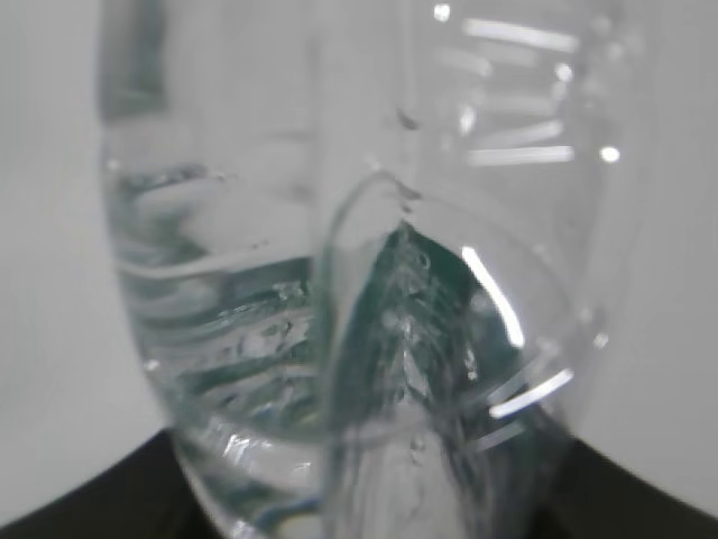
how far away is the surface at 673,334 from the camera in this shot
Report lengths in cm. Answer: Around 30.2 cm.
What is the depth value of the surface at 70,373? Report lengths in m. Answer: Around 0.300 m.
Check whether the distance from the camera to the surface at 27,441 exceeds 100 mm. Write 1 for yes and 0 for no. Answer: 1
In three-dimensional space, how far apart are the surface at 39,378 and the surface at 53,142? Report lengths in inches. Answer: Around 4.7 in.
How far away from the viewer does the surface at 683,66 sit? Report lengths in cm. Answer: Around 30.4 cm.
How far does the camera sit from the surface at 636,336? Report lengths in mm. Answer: Around 307 mm.
